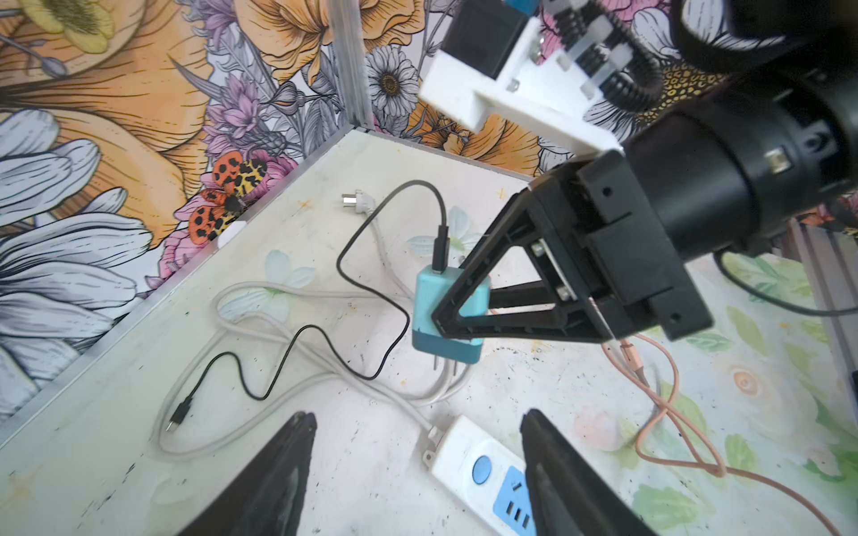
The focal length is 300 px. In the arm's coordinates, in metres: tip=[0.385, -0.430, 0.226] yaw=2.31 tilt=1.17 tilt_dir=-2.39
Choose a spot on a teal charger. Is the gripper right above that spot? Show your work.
Teal charger: at (429, 297)
Going straight down, the gripper lands at: (425, 494)
Gap right in the picture ≈ 0.007 m
Gap up in the picture ≈ 0.071 m
Picture right, in the arm's axes = (cos(yaw), sin(yaw)) = (cos(2.31), sin(2.31)) = (-0.674, 0.739)
Picture up, in the arm's axes = (-sin(yaw), cos(yaw)) = (-0.739, -0.674)
Move = gap right × picture right + gap up × picture up = 0.007 × (-0.674, 0.739) + 0.071 × (-0.739, -0.674) = (-0.057, -0.043) m
Goal = tip + move = (0.385, -0.430) + (-0.057, -0.043) = (0.328, -0.473) m
Distance to move = √((-0.057)² + (-0.043)²) = 0.071 m
Lined up (within 0.02 m)? 0.071 ≥ 0.02, so no
